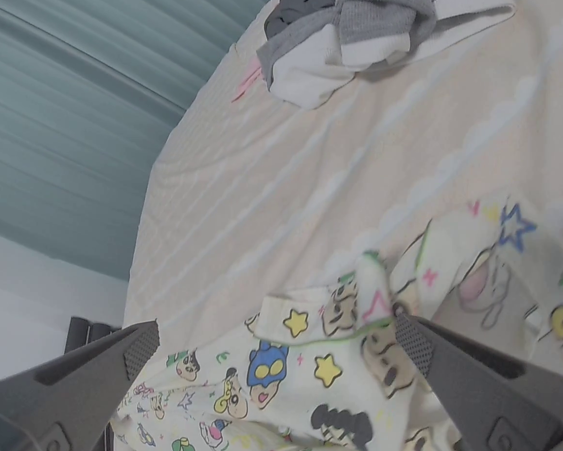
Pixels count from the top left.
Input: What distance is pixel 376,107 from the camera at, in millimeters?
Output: Looks like 228 mm.
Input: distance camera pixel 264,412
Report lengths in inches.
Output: I'd say 7.1 in.
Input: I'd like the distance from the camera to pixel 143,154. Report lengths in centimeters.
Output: I'd estimate 143.9 cm.
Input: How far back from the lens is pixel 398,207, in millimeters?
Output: It's 182 mm away.
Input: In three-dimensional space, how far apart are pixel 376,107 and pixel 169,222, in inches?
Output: Estimated: 22.1 in.
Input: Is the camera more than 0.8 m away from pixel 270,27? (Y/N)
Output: N.
